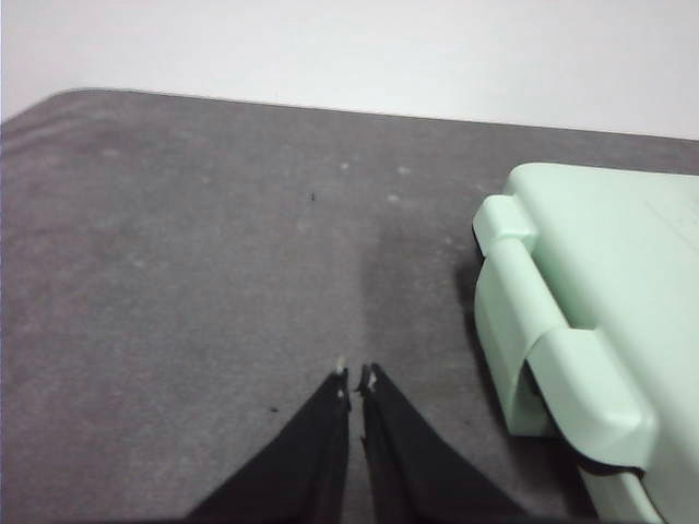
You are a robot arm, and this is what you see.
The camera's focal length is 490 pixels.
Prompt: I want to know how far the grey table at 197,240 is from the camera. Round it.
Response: ~38 cm

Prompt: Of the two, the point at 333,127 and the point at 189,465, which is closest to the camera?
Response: the point at 189,465

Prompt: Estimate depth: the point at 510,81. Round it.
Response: ~67 cm

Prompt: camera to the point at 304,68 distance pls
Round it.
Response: ~66 cm

